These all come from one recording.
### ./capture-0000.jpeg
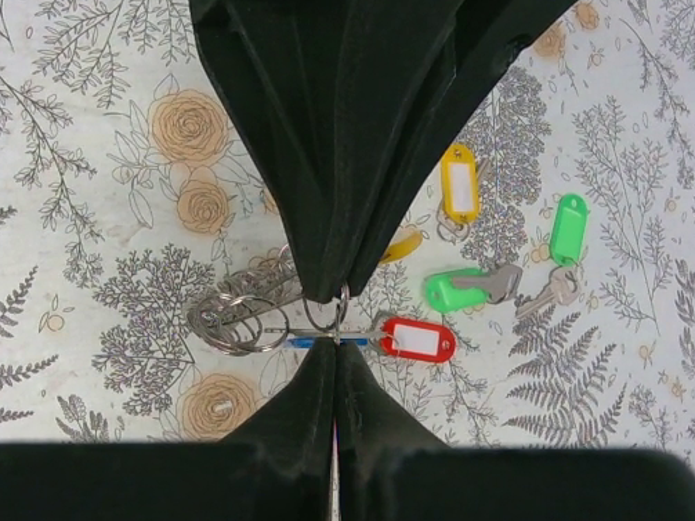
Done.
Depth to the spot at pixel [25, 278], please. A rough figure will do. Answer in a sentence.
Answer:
Seen from the camera, the spot at pixel [25, 278] lies at a depth of 25 centimeters.
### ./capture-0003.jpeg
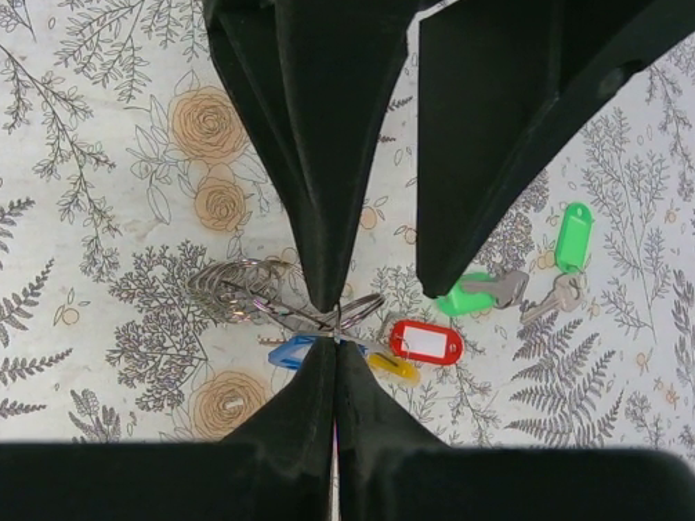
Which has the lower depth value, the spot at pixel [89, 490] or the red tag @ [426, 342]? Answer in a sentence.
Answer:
Comparing the spot at pixel [89, 490] and the red tag @ [426, 342], the smaller distance from the camera belongs to the spot at pixel [89, 490].
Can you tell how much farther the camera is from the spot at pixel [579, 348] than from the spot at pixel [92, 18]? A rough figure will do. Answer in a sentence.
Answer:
The extra depth of the spot at pixel [579, 348] over the spot at pixel [92, 18] is 10 centimeters.
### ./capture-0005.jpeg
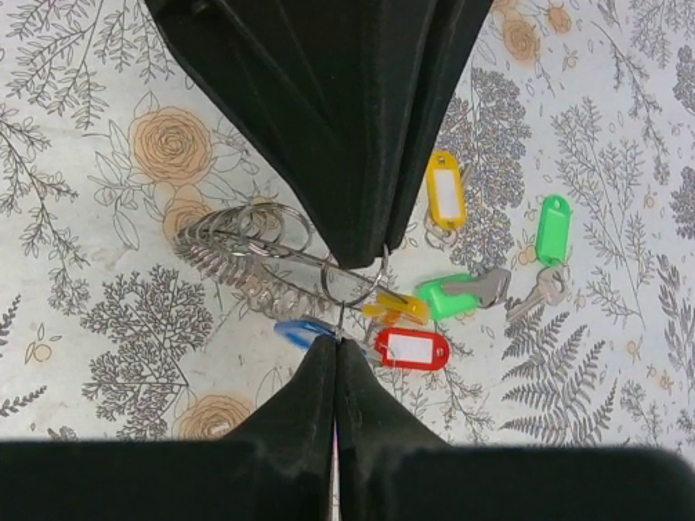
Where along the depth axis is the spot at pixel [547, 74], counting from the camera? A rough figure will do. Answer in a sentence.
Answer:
From the lens, the spot at pixel [547, 74] is about 37 centimeters away.
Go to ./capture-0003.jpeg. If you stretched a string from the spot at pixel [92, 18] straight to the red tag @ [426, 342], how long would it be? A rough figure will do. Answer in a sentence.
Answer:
The actual distance between the spot at pixel [92, 18] and the red tag @ [426, 342] is close to 24 centimeters.
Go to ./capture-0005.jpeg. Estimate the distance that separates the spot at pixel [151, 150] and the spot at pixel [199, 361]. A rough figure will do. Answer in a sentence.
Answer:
The actual distance between the spot at pixel [151, 150] and the spot at pixel [199, 361] is close to 11 centimeters.
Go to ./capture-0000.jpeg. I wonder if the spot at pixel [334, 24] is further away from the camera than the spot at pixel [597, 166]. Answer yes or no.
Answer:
No.
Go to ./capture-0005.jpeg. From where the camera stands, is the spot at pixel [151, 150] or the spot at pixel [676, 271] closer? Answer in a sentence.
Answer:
Between the spot at pixel [151, 150] and the spot at pixel [676, 271], the one that comes first in depth is the spot at pixel [151, 150].
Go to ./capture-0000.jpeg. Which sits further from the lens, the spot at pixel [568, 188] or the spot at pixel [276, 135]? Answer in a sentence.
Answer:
From the camera's viewpoint, the farther of the spot at pixel [276, 135] and the spot at pixel [568, 188] is the spot at pixel [568, 188].
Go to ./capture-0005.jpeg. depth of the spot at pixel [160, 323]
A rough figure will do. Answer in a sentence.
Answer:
The scene depth at the spot at pixel [160, 323] is 26 centimeters.
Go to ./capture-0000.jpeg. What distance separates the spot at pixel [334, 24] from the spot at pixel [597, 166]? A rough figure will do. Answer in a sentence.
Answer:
Going straight from the spot at pixel [334, 24] to the spot at pixel [597, 166] covers 31 centimeters.
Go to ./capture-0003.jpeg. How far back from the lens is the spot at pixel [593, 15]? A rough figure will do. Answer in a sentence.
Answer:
The spot at pixel [593, 15] is at a depth of 9 centimeters.
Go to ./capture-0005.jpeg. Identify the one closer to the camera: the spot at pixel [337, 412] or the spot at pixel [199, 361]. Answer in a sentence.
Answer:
Looking at the spot at pixel [337, 412] and the spot at pixel [199, 361], what sits nearer the lens is the spot at pixel [337, 412].
